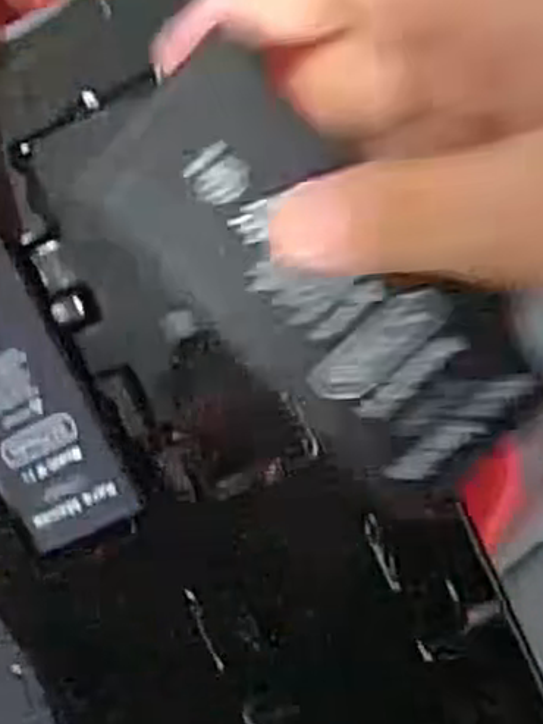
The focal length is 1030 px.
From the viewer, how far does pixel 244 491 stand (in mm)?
332

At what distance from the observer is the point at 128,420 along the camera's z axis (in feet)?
1.037

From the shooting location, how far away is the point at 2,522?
32.3 cm

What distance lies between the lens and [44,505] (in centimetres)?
32.0

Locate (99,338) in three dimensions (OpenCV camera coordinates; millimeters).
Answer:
(-53, -7, 311)

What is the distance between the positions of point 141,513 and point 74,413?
38 millimetres

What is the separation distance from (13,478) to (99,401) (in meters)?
0.038

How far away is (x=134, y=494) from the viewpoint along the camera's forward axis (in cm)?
31.7

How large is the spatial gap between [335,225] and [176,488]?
149mm

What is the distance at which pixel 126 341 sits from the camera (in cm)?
31.4

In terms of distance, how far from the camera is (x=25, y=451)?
318 mm

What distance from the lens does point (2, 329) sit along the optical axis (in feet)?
1.019

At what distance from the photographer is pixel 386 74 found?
204 millimetres

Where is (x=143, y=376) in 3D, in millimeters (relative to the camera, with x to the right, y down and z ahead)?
(-40, 5, 317)

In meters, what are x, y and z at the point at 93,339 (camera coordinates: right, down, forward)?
(-0.054, -0.007, 0.311)
